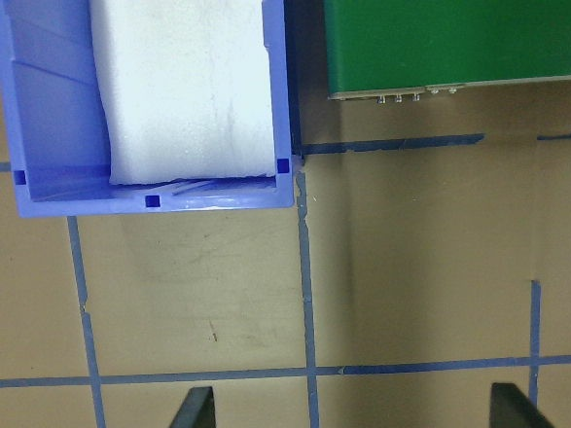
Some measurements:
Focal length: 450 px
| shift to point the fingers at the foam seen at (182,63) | 13.4 cm to the left / 18.4 cm up. |
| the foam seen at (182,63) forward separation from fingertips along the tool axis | 27.1 cm. |
